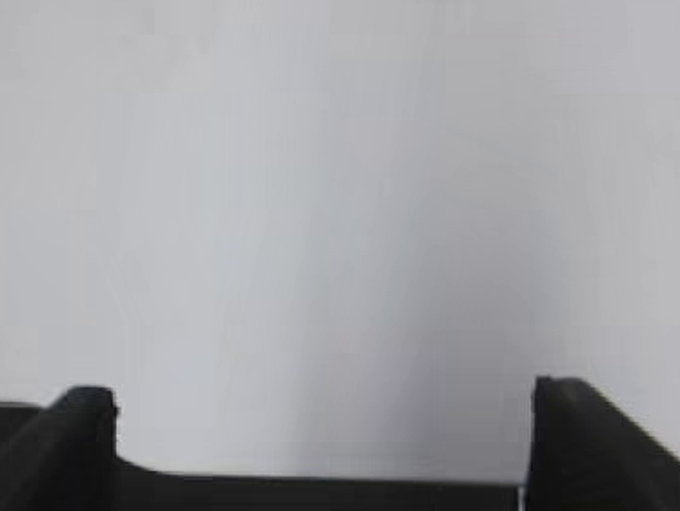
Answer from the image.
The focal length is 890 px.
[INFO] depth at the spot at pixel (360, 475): 32 cm.
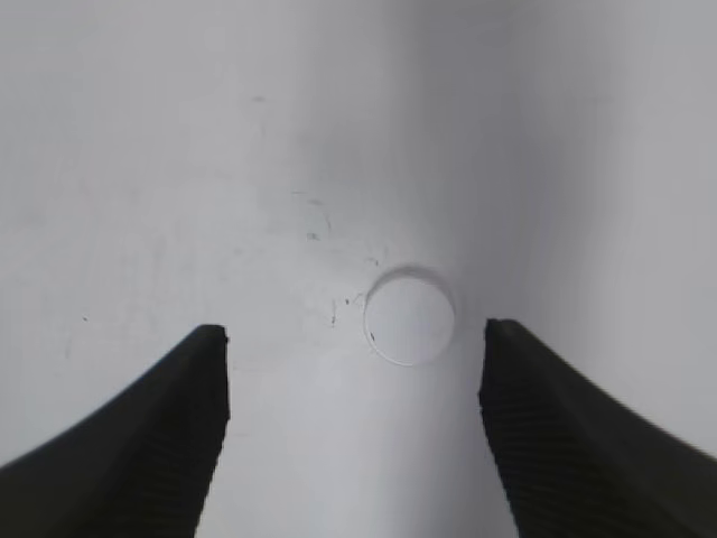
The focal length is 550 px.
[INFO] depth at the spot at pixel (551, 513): 8 cm.
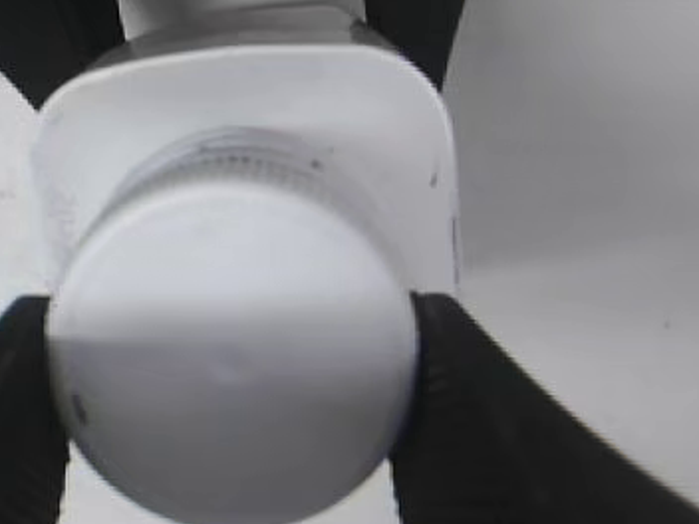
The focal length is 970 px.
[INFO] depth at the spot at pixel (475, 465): 9 cm.
